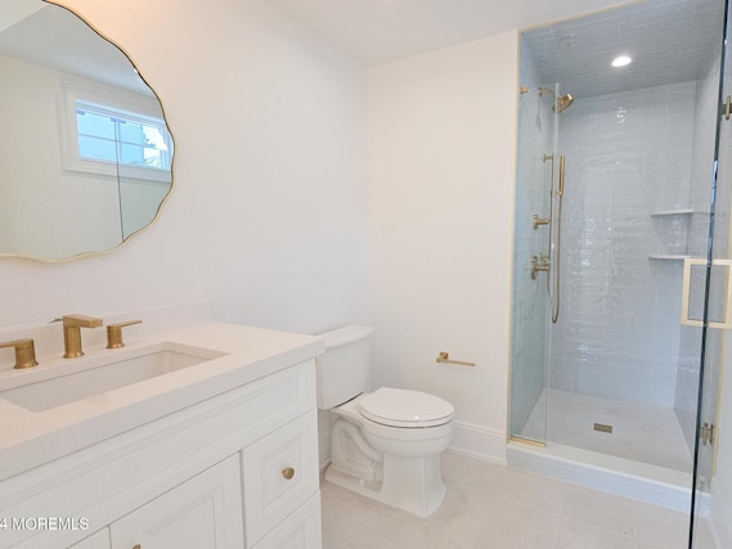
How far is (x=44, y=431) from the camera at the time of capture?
0.66m

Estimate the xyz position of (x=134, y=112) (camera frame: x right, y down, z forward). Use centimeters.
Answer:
(-79, -55, 137)

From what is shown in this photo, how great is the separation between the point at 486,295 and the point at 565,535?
3.88 ft

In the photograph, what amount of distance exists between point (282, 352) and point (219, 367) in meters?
0.18

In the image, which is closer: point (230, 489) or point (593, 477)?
point (230, 489)

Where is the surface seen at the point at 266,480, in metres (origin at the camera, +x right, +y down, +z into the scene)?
(-0.27, 0.57, 1.10)

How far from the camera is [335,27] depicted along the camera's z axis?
207cm

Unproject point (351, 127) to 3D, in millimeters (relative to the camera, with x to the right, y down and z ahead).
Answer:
(-85, -899, 2443)

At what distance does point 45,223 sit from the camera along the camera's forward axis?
3.84 ft

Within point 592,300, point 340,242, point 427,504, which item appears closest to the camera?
point 427,504

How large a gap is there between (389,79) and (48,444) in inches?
97.2

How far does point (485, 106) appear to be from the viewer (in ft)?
7.30

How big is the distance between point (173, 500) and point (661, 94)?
11.7ft

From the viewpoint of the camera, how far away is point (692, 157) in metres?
2.65

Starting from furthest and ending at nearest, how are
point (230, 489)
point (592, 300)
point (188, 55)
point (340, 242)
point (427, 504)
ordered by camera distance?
point (592, 300), point (340, 242), point (427, 504), point (188, 55), point (230, 489)

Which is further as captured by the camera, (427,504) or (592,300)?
(592,300)

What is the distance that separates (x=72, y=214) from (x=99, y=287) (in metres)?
0.24

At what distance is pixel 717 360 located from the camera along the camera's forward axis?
5.76 feet

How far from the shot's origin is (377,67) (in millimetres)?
2524

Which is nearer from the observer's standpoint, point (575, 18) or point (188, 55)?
point (188, 55)

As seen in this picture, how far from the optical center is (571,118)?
119 inches

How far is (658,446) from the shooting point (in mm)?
2320

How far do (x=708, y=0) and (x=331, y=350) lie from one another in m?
2.47
